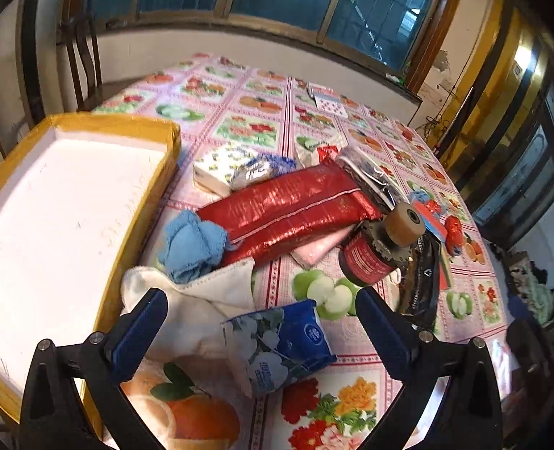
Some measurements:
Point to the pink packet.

(x=317, y=248)

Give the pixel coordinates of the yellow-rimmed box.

(x=138, y=210)

